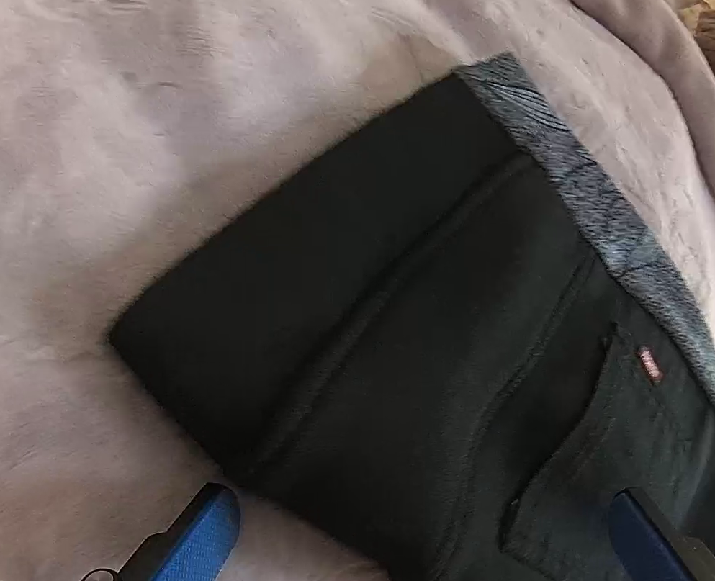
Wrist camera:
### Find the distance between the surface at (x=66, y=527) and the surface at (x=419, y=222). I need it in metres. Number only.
0.133

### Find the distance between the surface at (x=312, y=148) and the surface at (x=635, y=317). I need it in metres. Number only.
0.154

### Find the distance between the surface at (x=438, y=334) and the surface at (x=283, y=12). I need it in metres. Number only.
0.131

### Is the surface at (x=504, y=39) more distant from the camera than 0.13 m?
Yes

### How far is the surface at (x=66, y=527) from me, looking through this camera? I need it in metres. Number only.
0.080

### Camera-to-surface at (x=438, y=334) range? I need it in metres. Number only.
0.129

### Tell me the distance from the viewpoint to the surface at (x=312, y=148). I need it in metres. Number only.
0.137

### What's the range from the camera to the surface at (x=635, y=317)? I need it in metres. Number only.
0.173

